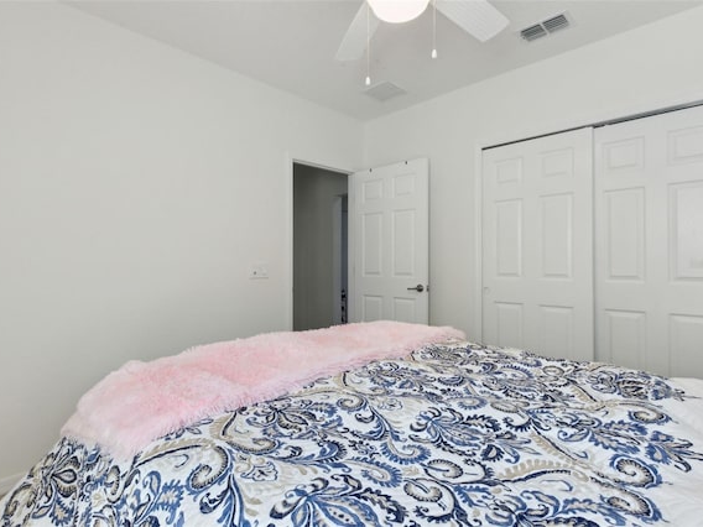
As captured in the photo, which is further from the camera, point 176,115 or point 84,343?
point 176,115

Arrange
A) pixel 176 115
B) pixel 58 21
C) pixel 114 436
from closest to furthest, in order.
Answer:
pixel 114 436 < pixel 58 21 < pixel 176 115

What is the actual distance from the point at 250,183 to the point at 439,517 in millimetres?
2827

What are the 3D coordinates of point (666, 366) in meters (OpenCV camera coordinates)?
(1.93, 0.64, 2.46)

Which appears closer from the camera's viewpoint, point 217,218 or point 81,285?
point 81,285

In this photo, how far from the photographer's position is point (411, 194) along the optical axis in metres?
3.54

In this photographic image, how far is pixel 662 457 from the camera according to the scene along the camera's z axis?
844 mm

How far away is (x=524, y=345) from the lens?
301cm

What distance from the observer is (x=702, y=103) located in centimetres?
236

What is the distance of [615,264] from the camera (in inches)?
104

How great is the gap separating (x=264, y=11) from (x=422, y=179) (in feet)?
5.96

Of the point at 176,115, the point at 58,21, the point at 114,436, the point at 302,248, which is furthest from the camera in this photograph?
the point at 302,248

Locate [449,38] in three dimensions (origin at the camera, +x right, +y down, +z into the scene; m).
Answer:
(0.64, -1.47, 2.58)

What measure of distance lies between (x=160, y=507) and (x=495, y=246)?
2.94 metres

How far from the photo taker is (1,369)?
1972 millimetres

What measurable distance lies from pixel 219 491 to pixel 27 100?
2.40m

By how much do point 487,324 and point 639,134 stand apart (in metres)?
1.65

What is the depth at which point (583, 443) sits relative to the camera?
0.91m

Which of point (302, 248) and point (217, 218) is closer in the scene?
point (217, 218)

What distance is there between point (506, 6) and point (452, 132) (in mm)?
1183

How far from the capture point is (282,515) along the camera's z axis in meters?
0.64

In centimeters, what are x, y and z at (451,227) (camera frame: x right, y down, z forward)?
(86, -32, 341)

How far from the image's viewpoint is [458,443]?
91 centimetres
